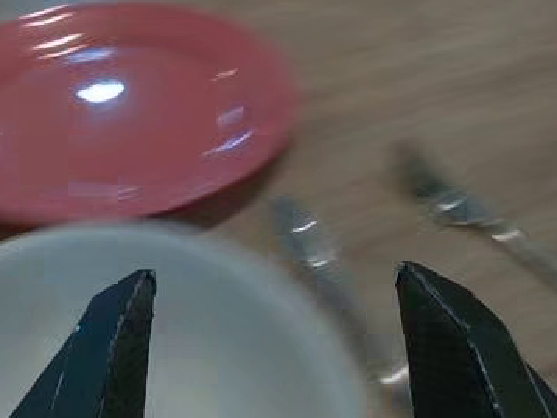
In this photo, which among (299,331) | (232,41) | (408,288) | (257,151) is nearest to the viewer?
(408,288)

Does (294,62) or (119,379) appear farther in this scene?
(294,62)

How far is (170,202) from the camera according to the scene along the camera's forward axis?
0.287m

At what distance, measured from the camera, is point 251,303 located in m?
0.218

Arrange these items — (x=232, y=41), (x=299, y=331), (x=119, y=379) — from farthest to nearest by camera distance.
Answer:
(x=232, y=41) → (x=299, y=331) → (x=119, y=379)

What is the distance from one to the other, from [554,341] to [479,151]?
0.121 m

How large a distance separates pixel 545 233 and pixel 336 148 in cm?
11.0

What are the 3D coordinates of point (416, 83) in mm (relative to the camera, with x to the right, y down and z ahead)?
(84, -78, 399)

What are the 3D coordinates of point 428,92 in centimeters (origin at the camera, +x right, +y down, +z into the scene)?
(9.0, -7.1, 39.2)

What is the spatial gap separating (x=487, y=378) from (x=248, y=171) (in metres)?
0.231

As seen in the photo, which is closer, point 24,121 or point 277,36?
point 24,121

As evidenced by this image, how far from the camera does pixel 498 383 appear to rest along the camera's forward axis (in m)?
0.079

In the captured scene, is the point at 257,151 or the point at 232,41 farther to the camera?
the point at 232,41

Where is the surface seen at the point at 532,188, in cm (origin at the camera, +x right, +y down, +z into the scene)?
(12.8, -1.0, 33.2)

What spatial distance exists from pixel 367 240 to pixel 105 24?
0.770ft

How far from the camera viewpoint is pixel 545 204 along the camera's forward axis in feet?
1.062

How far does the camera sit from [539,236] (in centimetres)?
30.7

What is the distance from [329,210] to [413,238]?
0.041m

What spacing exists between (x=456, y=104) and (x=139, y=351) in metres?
0.325

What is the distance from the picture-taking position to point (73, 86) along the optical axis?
37.1 cm

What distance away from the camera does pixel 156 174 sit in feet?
1.039

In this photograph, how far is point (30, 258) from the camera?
221 millimetres

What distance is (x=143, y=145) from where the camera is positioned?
1.103 ft
